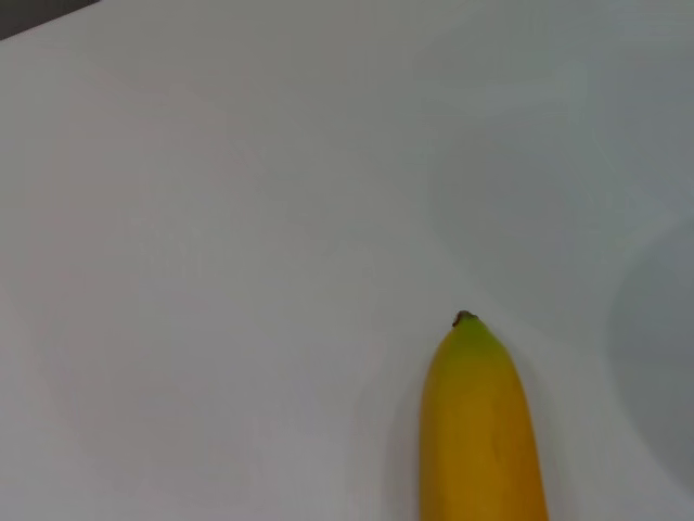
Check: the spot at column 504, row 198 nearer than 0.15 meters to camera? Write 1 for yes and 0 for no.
0
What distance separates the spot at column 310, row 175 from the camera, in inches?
Around 11.6 inches.
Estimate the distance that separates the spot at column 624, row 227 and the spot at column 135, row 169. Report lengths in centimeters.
They're about 21.3 centimeters apart.
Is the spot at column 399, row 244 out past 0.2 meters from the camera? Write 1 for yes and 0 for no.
1
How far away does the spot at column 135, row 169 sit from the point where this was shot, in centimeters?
Approximately 30.5 centimeters.
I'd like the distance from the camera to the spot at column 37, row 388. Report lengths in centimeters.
It's 24.1 centimeters away.
